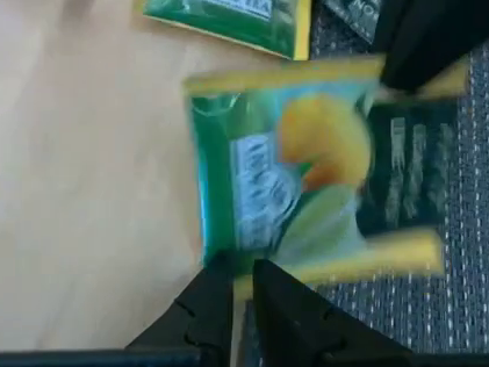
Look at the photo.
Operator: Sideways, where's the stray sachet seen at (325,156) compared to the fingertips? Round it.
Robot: Right: 2 cm.
